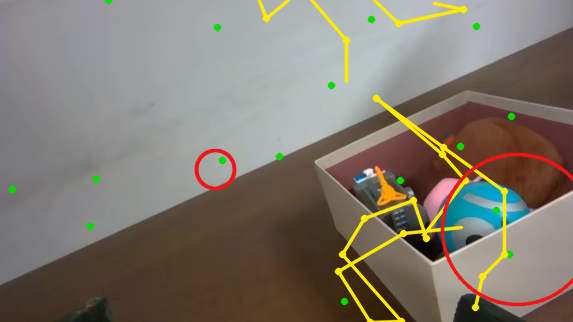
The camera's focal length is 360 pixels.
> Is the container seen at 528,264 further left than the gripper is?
no
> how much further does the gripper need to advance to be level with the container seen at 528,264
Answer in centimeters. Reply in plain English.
Something like 11.0 cm.
